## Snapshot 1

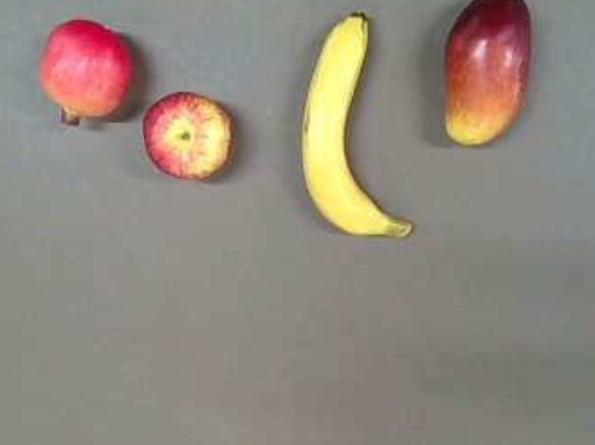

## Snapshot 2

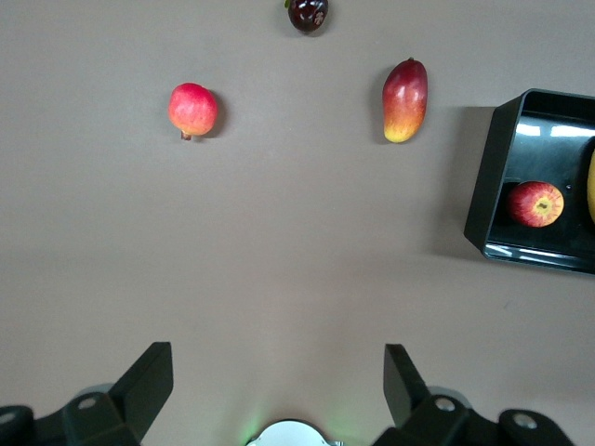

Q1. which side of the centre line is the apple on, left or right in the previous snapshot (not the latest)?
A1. Left.

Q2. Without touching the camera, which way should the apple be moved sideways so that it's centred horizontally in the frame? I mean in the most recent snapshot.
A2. Left.

